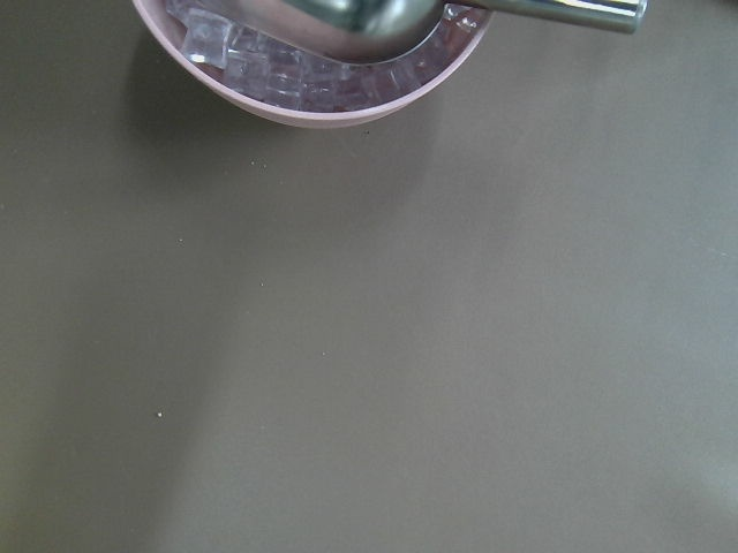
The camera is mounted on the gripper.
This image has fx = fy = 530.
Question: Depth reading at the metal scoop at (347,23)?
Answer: 27.0 cm.

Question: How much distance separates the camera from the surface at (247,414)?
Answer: 34.4 cm.

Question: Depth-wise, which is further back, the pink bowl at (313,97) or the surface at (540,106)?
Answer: The surface at (540,106).

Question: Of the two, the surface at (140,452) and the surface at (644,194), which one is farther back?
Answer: The surface at (644,194).

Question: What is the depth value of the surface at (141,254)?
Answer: 34.2 cm.

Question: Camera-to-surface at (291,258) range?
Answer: 35.4 cm.

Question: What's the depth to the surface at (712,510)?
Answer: 38.3 cm.

